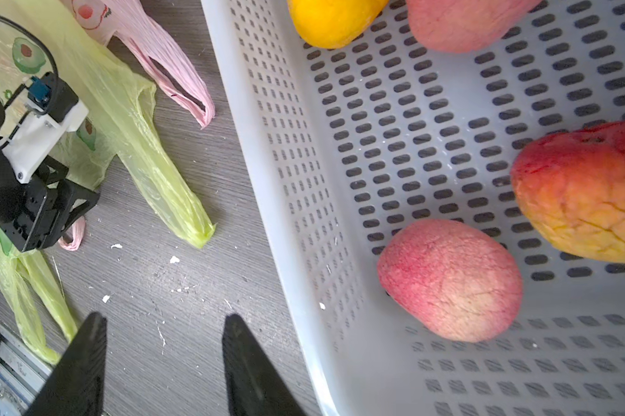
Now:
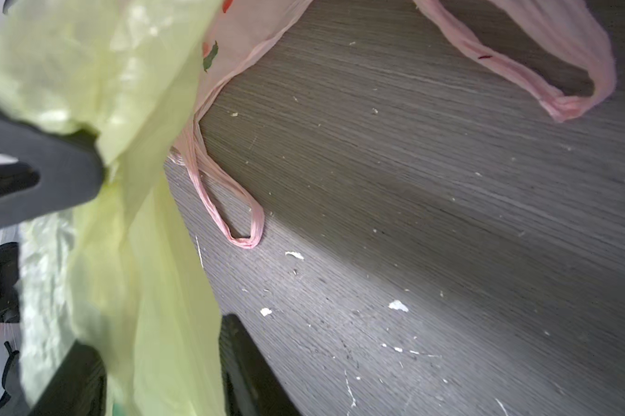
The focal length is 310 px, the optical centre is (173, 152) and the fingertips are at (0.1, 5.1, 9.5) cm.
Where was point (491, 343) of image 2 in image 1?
[216, 264]
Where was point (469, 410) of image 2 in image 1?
[215, 313]
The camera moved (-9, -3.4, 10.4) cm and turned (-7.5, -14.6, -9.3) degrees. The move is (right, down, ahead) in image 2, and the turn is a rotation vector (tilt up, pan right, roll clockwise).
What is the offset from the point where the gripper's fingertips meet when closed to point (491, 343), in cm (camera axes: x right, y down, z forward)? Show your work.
Same point in image 1: (216, 264)
Lens distortion: small
Without the rotation = (216, 264) rotated by (7.5, 14.6, 9.3) degrees = (281, 237)
Disparity in x = 281 − 491 = -210 px
Pixels from centre = 281 − 173 = 108 px
Depth = (focal length × move right − pixels from centre × move ahead) ÷ disparity = (310 × (-9) − 108 × 10.4) ÷ (-210) = (-2790 − 1123.2) ÷ (-210) = -3913.2 ÷ (-210) = 18.6 cm
Right of the camera ≈ 19.2 cm
Down from the camera ≈ 10.7 cm
Offset = (right, down, depth) − fingertips = (19.2, 10.7, 18.6) − (0.1, 5.1, 9.5) = (19.1, 5.6, 9.1) cm
Between the fingers? no
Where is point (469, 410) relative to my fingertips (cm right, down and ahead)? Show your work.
Same point in image 1: (215, 313)
Lens distortion: small
Without the rotation = (215, 313) rotated by (7.5, 14.6, 9.3) degrees = (271, 283)
Disparity in x = 271 − 469 = -198 px
Pixels from centre = 271 − 173 = 98 px
Depth = (focal length × move right − pixels from centre × move ahead) ÷ disparity = (310 × (-9) − 98 × 10.4) ÷ (-198) = (-2790 − 1019.2) ÷ (-198) = -3809.2 ÷ (-198) = 19.2 cm
Right of the camera ≈ 18.4 cm
Down from the camera ≈ 14.9 cm
Offset = (right, down, depth) − fingertips = (18.4, 14.9, 19.2) − (0.1, 5.1, 9.5) = (18.3, 9.8, 9.7) cm
Between the fingers? no
